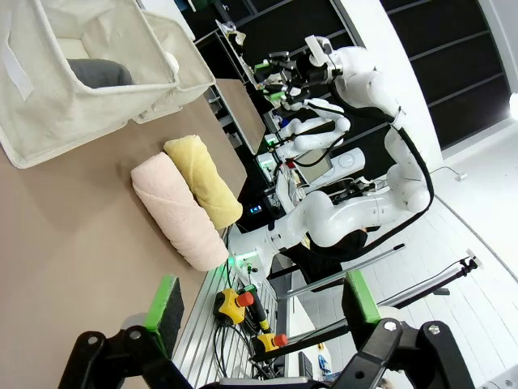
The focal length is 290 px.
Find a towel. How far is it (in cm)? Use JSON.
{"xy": [160, 186], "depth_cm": 43.3}
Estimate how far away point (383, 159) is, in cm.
457.3
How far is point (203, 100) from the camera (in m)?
1.01
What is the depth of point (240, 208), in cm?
65.3
